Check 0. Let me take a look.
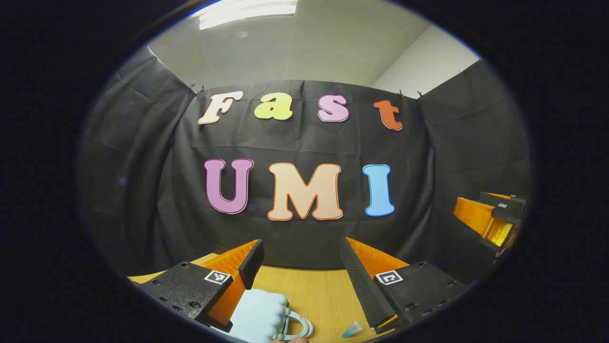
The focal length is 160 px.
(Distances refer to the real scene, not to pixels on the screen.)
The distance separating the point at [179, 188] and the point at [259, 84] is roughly 35.3 inches.
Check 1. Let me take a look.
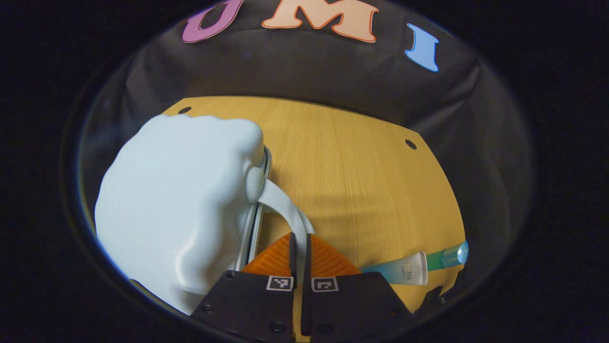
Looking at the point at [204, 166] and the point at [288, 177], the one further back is the point at [288, 177].
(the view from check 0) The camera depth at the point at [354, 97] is 30.5 inches.
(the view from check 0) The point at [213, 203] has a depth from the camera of 26.1 inches.
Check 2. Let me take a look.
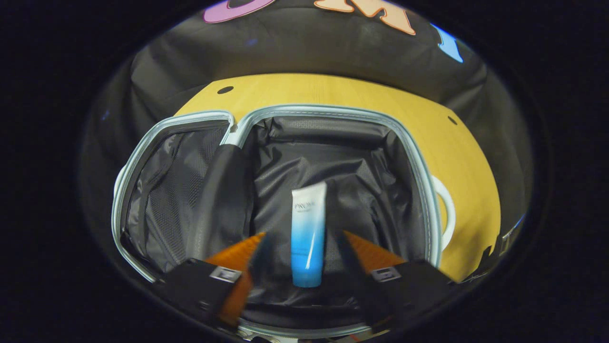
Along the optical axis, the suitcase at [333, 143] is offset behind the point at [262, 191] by 1.3 inches.
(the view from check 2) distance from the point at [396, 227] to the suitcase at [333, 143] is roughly 6.3 inches
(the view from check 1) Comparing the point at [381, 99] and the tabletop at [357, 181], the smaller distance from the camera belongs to the tabletop at [357, 181].
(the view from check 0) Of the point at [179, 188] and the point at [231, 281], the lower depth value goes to the point at [231, 281].
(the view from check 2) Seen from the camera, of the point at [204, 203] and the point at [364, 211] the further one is the point at [364, 211].
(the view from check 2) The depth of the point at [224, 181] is 5.6 inches.
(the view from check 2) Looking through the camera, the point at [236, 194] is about 6.1 inches away.
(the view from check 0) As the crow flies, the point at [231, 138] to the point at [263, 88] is 17.0 inches.
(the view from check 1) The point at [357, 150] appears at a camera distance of 14.6 inches.
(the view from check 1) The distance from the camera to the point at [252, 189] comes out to 5.1 inches.
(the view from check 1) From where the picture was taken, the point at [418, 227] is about 10.0 inches away.
